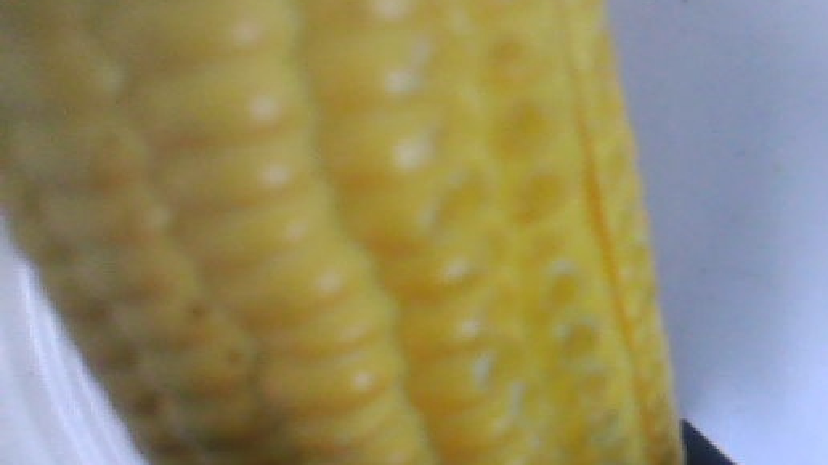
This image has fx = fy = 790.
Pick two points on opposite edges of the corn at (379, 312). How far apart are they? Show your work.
Real span ≈ 5.2 cm
Endpoints: (60, 312), (658, 312)
Span in pixels = 658 - 60 = 598 px
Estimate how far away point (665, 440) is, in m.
0.08
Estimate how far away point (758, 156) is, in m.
0.12
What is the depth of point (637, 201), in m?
0.07
